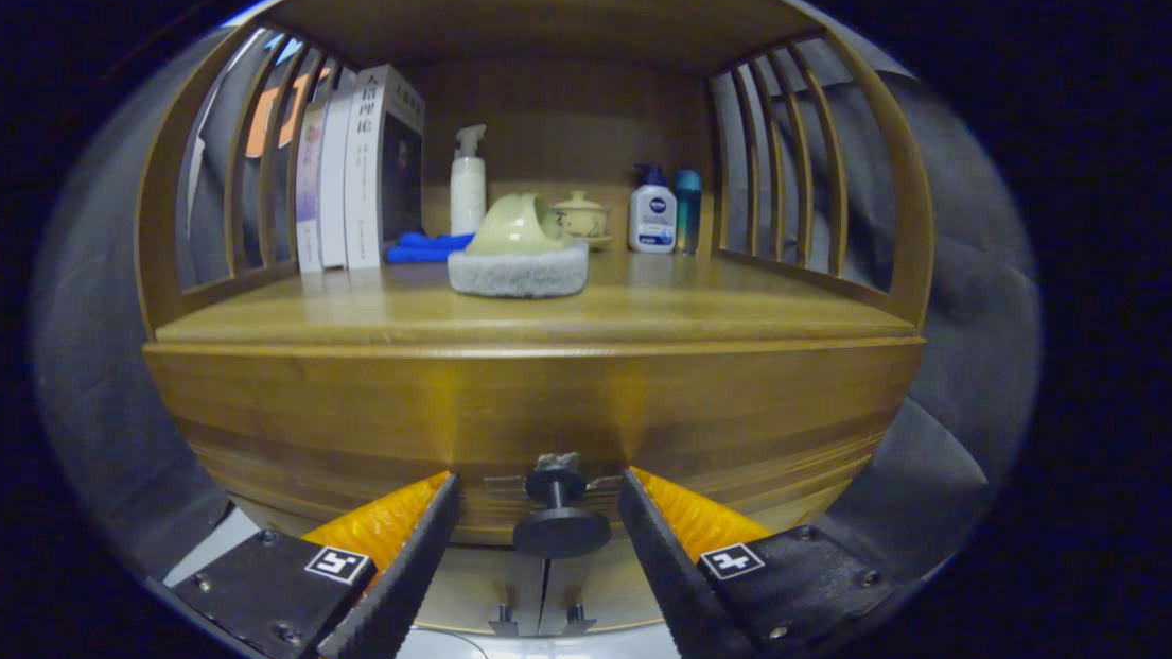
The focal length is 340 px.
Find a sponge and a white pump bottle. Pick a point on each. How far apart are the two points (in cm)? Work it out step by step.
Sponge: at (523, 276), depth ≈ 14.5 cm
White pump bottle: at (467, 170), depth ≈ 34.9 cm
Difference across the image ≈ 21.8 cm
Depth difference = 34.9 - 14.5 = 20.4 cm
Straight-line distance = √(difference across the image² + depth difference²) = √(21.8² + 20.4²) = 29.9 cm
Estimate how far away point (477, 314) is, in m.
0.13
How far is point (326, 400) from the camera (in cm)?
12.0
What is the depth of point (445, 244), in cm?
30.1
